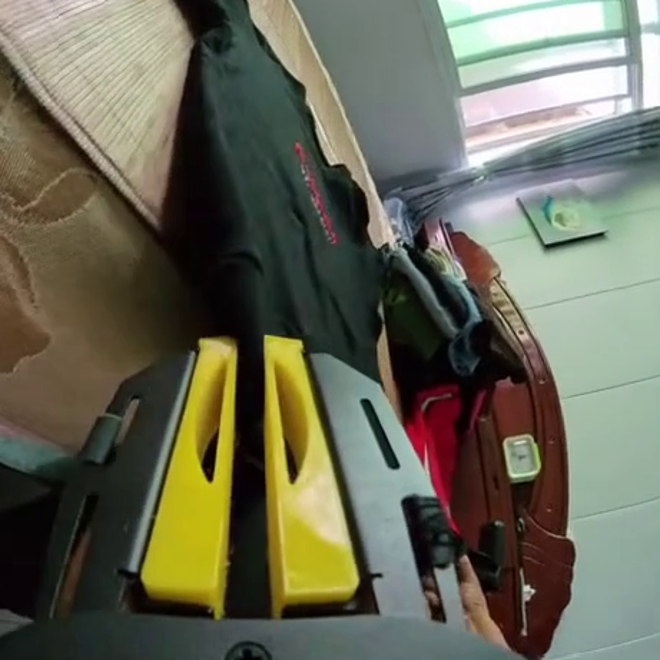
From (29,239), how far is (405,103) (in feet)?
9.667

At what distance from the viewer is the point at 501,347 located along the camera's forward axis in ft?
5.067

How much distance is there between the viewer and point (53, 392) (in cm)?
24.0

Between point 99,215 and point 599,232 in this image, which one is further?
point 599,232

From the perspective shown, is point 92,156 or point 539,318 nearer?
point 92,156

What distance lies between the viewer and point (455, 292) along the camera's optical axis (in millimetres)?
1485

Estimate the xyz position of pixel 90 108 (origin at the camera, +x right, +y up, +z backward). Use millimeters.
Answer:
(-147, 147, -208)

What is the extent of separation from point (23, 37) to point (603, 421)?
2496 millimetres

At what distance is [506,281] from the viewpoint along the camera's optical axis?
105.88 inches

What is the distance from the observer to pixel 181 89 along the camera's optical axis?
1.121 ft

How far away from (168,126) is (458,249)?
2.779m

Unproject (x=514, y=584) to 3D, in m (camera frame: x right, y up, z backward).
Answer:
(0.836, -1.048, -1.454)

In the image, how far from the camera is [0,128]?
0.501 ft

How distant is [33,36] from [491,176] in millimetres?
3442

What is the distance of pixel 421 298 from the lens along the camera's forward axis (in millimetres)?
1404

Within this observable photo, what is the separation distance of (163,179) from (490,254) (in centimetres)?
295.4

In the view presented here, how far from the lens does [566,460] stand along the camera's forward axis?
180.3 cm

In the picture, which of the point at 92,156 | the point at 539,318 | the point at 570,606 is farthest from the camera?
the point at 539,318

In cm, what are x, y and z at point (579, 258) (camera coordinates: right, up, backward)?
(175.2, 49.7, -257.3)

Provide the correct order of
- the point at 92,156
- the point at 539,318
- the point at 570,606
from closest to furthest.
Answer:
1. the point at 92,156
2. the point at 570,606
3. the point at 539,318

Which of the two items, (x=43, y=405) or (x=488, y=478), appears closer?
(x=43, y=405)

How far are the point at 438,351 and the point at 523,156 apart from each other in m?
2.304

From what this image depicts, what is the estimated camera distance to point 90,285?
22.1 cm
